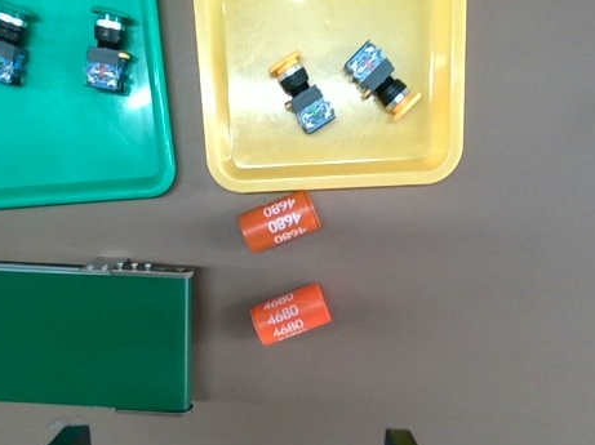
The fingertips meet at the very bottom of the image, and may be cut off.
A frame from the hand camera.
The TCP must translate sideways to align with the orange numbered cylinder at (300, 310), by 4.1 centimeters right.
Ignoring sideways offset, the orange numbered cylinder at (300, 310) is ahead of the fingertips along the gripper's axis by 38.4 centimeters.
